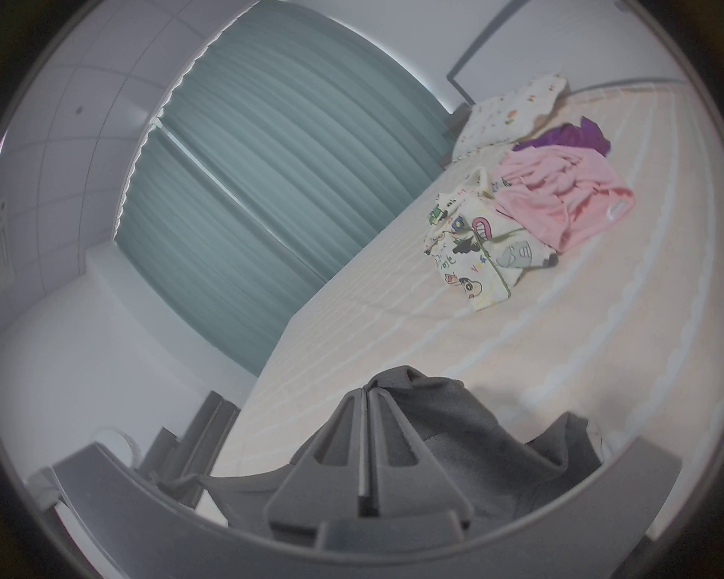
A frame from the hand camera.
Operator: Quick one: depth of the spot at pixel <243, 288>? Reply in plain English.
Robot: The spot at pixel <243, 288> appears at a camera distance of 1.71m.
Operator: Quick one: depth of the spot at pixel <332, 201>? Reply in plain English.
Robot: The spot at pixel <332, 201> appears at a camera distance of 1.43m.
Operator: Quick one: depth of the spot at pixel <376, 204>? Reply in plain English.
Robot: The spot at pixel <376, 204> appears at a camera distance of 1.45m.
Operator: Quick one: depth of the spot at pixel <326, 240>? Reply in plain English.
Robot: The spot at pixel <326, 240> appears at a camera distance of 1.55m.
